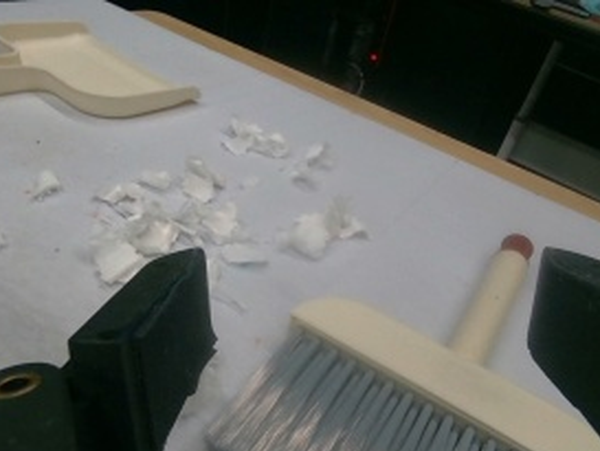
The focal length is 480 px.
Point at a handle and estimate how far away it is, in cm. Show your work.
Pixel: (491, 304)
Endpoints: (480, 290), (512, 305)
Apparent size = √((512 - 480)² + (305 - 290)²) = 35 px
Physical size ≈ 2.1 cm
Distance from the camera = focal length · physical size / apparent size = 480 · 2.1 / 35 = 28.8 cm
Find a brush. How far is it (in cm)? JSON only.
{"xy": [387, 436], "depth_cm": 19.8}
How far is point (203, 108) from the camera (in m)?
0.424
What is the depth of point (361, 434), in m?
0.199
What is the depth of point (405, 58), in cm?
190.1
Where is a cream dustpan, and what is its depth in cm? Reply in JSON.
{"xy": [80, 64], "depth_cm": 43.5}
